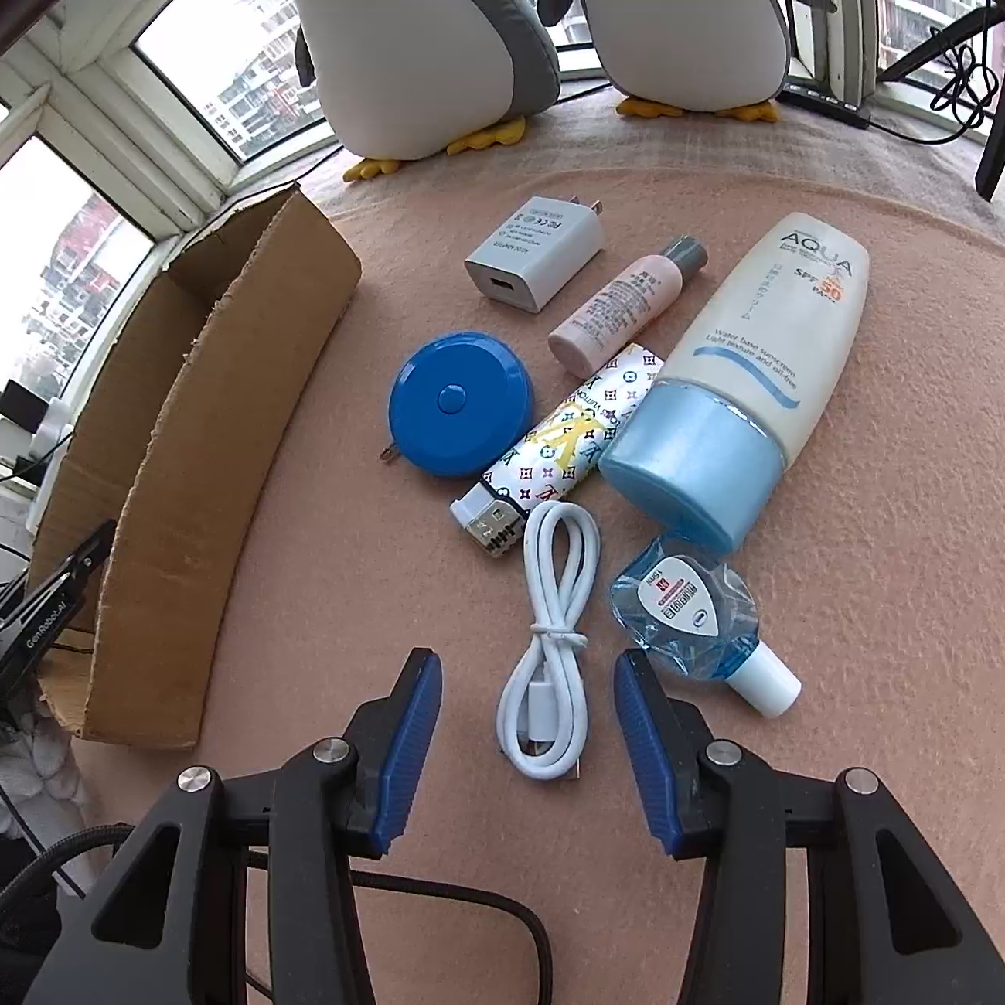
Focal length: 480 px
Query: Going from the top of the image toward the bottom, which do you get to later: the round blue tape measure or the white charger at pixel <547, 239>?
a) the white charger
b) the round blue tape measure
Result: b
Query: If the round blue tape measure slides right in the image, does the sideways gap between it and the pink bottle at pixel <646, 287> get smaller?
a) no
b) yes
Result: b
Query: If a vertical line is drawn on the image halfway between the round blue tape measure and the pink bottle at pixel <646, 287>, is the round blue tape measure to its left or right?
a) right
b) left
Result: b
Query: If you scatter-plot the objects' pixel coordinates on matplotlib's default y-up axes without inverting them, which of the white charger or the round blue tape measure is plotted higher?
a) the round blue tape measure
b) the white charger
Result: a
